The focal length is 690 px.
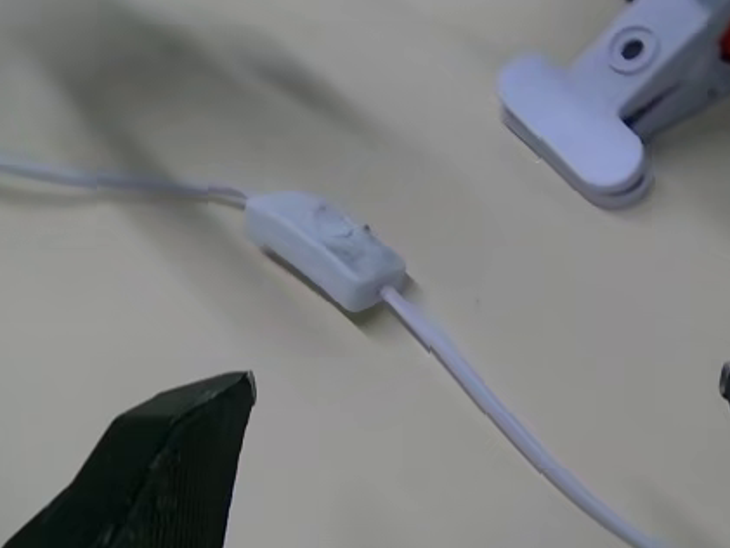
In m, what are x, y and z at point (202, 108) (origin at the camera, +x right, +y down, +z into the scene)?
(-0.070, -0.071, 0.308)

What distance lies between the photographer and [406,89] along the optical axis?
0.30m

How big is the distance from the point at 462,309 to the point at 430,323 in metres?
0.01

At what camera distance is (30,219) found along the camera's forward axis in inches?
10.97

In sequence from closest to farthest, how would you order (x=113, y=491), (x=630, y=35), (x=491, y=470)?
(x=113, y=491) < (x=491, y=470) < (x=630, y=35)

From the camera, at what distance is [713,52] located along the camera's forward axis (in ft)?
0.84

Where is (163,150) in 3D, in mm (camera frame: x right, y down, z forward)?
(-82, -51, 294)

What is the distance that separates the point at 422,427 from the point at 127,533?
5.97 inches

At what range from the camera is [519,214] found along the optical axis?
10.06 inches

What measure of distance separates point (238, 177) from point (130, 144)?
0.174 feet

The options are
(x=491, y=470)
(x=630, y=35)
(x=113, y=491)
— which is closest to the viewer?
(x=113, y=491)

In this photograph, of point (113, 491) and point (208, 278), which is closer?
point (113, 491)

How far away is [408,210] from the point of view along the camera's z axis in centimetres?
26.1

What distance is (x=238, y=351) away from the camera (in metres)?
0.23

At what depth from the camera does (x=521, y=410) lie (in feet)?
0.68

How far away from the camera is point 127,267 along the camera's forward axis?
0.26 m

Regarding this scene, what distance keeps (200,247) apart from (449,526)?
13.8cm

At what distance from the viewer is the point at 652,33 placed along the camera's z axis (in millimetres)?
250

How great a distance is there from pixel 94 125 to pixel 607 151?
0.21 m

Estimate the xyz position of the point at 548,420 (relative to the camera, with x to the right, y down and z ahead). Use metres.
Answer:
(0.056, 0.045, 0.203)

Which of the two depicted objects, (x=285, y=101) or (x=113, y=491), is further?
(x=285, y=101)

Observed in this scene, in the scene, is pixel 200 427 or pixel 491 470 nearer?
pixel 200 427

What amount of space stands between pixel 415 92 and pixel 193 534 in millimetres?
254
